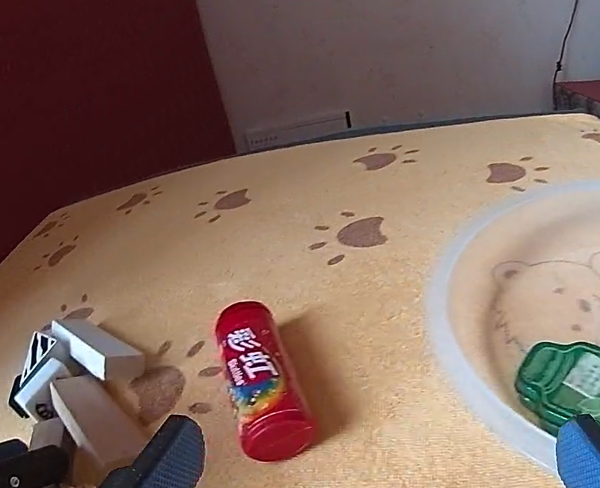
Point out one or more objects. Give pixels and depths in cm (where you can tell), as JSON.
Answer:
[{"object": "clear bowl", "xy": [455, 286]}, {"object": "green case", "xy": [594, 394], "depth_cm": 14.5}]

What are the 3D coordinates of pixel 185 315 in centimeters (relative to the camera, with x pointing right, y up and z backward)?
(-7.8, -4.6, -30.4)

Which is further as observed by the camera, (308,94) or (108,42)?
(308,94)

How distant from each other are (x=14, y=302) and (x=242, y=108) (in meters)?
1.389

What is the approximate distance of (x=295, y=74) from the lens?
159.5 cm

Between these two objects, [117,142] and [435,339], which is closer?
[435,339]

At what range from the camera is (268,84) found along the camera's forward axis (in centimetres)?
162.6

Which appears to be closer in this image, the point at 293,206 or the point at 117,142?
the point at 293,206

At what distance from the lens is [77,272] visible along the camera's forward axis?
42.2cm

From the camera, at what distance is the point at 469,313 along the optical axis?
0.225 metres

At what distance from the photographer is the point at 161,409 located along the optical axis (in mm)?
234

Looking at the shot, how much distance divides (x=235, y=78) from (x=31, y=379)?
1.551 meters

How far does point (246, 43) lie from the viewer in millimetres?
1563

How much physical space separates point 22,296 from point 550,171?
1.707 feet

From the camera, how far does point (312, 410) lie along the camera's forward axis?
0.208 meters

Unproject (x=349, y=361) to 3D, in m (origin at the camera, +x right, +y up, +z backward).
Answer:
(0.024, -0.060, -0.228)

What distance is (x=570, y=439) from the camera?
86 mm

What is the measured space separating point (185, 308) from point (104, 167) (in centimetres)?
67.9
